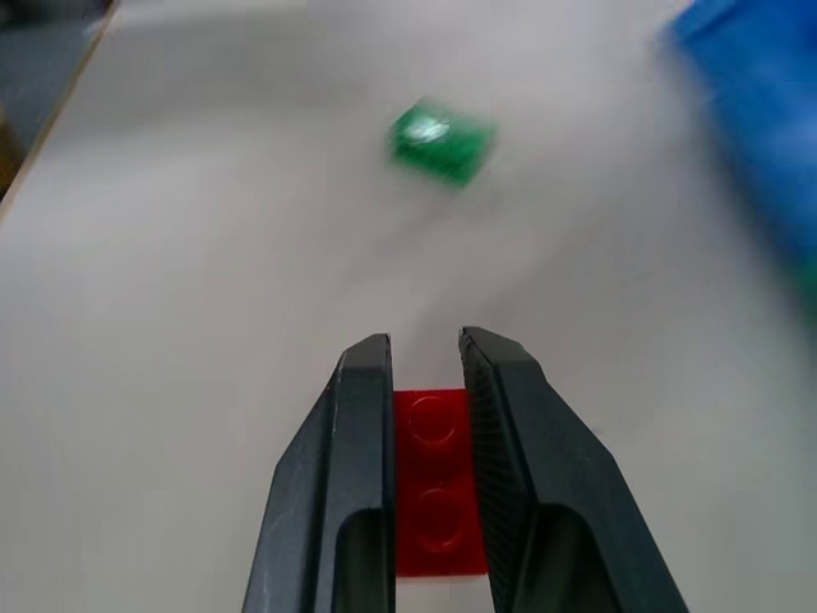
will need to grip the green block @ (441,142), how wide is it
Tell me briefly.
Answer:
Probably around 0.037 m.
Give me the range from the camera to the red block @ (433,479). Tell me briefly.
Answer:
About 0.085 m from the camera.
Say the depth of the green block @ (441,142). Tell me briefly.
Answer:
Roughly 0.186 m.
